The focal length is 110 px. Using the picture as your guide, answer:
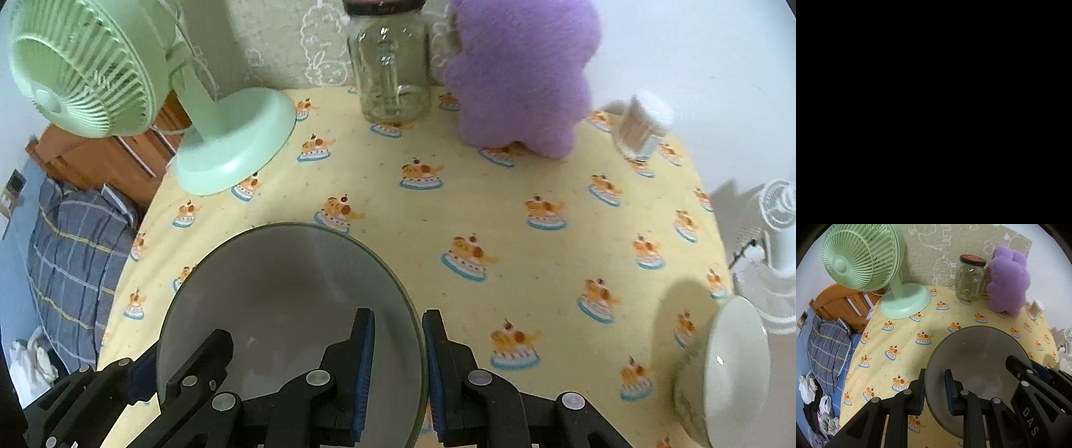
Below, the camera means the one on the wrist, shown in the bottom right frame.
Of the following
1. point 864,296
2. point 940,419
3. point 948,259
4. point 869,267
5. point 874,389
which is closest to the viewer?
point 940,419

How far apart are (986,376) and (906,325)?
0.723ft

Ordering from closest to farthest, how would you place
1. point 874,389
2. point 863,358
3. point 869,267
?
point 869,267 → point 874,389 → point 863,358

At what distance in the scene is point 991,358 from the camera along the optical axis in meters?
0.140

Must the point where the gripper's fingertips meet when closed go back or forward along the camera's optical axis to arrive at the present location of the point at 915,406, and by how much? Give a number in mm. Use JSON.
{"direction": "back", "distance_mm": 65}

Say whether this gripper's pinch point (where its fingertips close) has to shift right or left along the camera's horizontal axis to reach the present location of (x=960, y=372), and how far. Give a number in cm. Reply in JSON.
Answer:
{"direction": "right", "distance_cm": 3.8}

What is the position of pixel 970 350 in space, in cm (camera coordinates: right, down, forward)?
(5.0, 0.9, 14.4)

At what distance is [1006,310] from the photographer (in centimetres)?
26.3

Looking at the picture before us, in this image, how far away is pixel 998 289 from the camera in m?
0.226

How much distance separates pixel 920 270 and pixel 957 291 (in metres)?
0.158

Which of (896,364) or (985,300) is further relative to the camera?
(985,300)

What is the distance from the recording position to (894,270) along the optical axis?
0.468 feet

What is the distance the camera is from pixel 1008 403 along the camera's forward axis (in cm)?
9.9

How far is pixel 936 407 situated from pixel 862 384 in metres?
0.207

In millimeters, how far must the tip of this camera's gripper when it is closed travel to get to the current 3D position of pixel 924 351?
106

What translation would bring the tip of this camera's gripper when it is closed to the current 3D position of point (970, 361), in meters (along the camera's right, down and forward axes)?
(0.052, -0.009, 0.018)

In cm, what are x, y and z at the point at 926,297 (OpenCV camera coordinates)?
(-2.6, -14.1, 30.0)

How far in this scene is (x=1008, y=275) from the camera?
18.3 cm

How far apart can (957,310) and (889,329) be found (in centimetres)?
19.4

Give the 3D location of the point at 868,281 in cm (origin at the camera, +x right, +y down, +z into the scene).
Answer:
(-12.4, -11.7, 14.2)

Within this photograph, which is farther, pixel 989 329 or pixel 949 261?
pixel 949 261

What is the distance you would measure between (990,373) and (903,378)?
0.165 meters

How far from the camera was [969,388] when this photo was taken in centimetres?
14.1

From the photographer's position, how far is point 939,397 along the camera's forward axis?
0.103 meters

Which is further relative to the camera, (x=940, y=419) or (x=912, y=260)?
(x=912, y=260)

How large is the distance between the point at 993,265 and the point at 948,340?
0.276 meters

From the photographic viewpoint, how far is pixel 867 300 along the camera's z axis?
45.0 centimetres
